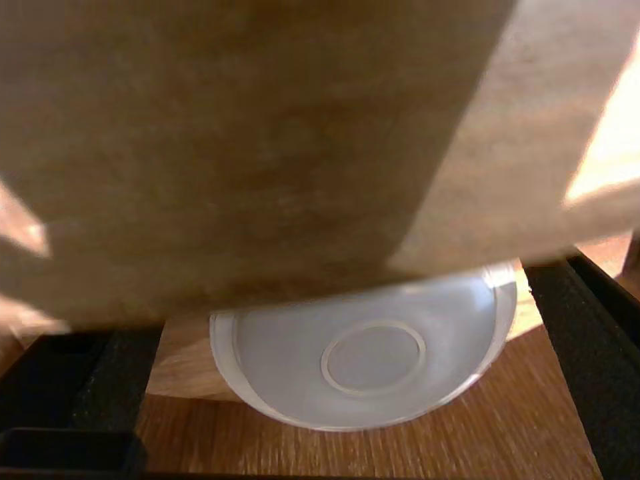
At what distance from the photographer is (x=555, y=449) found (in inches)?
5.92

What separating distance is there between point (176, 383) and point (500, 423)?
0.13 meters

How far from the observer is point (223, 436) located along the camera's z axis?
7.01 inches

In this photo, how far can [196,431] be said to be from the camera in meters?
0.18

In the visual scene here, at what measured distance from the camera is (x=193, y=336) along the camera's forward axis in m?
0.17

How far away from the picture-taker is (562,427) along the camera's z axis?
15.5 centimetres

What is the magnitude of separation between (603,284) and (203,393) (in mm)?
158

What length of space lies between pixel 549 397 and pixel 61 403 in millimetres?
164

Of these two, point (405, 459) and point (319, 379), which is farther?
point (405, 459)

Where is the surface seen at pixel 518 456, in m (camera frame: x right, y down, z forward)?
(0.072, 0.078, 0.154)

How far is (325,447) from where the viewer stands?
17.5 cm

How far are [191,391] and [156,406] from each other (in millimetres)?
15

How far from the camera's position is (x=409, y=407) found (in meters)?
0.11

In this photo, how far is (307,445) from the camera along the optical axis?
0.18 m

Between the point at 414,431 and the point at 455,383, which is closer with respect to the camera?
the point at 455,383

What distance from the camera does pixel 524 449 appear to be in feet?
0.51

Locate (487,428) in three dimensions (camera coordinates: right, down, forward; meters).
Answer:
(0.065, 0.073, 0.166)

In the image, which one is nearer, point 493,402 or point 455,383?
point 455,383

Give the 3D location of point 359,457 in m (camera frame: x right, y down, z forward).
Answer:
(0.015, 0.086, 0.170)

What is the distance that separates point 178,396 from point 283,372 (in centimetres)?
10.5

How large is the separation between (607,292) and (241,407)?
151mm
